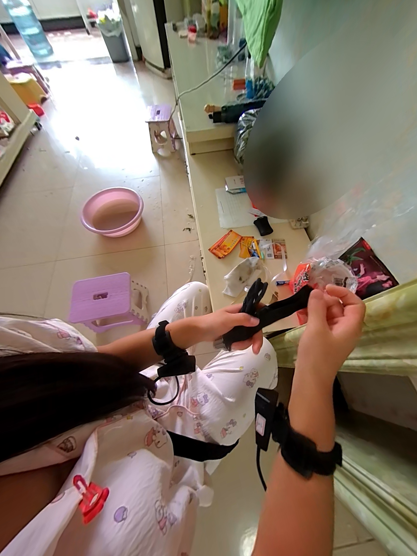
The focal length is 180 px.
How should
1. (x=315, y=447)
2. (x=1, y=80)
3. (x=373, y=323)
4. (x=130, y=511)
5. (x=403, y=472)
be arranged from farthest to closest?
(x=1, y=80) > (x=403, y=472) > (x=373, y=323) > (x=315, y=447) > (x=130, y=511)

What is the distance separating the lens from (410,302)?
19.2 cm

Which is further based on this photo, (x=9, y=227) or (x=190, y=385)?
(x=9, y=227)

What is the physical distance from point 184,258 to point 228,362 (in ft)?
2.11

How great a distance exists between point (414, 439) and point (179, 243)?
1058mm

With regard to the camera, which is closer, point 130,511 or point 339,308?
point 130,511

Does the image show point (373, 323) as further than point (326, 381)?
Yes

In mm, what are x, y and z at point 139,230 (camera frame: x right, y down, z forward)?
(-403, -281, 1064)

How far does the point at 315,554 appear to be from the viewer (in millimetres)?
180

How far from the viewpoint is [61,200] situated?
1.19 metres

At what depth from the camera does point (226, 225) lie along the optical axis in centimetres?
70.4

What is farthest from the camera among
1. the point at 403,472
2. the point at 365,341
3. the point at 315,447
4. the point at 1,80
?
the point at 1,80

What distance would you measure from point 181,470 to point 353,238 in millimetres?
654

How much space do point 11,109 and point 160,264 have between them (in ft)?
4.81

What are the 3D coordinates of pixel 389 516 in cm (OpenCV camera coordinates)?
(28.5, 37.5, 28.5)

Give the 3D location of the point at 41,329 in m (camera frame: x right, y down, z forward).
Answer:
(-0.229, 0.070, 0.248)

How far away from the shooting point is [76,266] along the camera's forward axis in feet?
3.29

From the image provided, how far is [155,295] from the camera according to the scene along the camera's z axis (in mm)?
941

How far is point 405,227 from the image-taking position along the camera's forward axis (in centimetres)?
37.9

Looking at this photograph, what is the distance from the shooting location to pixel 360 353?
0.28 meters

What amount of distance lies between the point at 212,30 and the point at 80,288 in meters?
1.74

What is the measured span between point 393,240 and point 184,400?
2.025ft

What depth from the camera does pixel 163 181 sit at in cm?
127.9
